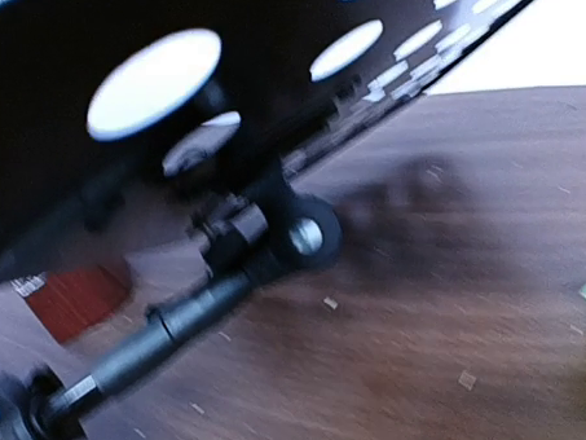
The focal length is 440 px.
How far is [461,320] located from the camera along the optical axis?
0.246 meters

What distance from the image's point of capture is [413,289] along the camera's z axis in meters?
0.278

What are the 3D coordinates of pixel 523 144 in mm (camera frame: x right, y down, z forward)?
(202, -69, 347)

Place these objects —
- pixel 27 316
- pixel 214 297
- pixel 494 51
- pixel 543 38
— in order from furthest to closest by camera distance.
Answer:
pixel 27 316 → pixel 494 51 → pixel 543 38 → pixel 214 297

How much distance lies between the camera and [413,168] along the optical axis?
377 millimetres

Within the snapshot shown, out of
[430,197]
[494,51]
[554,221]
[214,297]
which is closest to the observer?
[214,297]

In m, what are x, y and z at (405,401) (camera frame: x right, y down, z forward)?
(0.062, 0.098, 0.219)

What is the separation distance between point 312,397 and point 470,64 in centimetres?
36.8

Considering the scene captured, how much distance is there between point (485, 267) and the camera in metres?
0.268

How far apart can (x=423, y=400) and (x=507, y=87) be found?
13.88 inches

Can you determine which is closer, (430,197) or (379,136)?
(430,197)

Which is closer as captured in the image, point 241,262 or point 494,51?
point 241,262

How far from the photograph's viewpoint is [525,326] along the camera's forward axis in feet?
0.735

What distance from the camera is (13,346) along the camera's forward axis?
0.398m

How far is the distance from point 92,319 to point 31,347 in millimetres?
97

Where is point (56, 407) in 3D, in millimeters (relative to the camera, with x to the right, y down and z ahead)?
(-120, 94, 186)

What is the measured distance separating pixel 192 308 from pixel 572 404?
19.8 centimetres

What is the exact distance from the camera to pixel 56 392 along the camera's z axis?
0.658 feet

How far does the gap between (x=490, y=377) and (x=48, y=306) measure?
1.160ft

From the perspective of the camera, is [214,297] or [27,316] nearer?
[214,297]

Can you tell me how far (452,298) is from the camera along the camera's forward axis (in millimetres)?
260

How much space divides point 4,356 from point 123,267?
0.176 metres

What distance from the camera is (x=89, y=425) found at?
280 millimetres
